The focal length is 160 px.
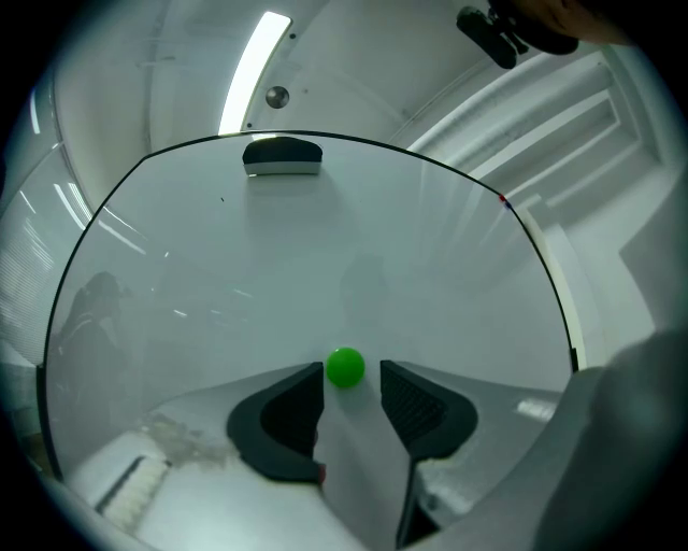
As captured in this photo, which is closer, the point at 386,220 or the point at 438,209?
the point at 386,220

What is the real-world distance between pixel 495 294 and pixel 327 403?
0.26 m

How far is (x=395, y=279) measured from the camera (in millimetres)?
166

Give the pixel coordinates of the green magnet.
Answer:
(344, 367)

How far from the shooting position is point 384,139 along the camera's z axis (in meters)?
1.26

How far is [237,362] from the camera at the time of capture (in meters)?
0.10

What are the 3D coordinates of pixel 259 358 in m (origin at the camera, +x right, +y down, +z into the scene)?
(-0.068, 0.062, 0.110)

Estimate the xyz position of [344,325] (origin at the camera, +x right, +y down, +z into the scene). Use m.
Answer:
(-0.003, 0.040, 0.135)

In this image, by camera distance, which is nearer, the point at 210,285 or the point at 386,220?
the point at 210,285

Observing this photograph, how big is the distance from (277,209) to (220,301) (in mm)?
121

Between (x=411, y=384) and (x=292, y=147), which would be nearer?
(x=411, y=384)

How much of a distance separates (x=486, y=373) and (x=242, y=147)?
1.719 feet

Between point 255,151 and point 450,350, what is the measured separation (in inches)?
13.81

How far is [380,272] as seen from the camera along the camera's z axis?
16.5 cm

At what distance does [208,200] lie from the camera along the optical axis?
164mm

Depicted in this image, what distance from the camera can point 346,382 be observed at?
106mm

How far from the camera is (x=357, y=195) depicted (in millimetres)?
215

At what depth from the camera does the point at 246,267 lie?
13.9cm
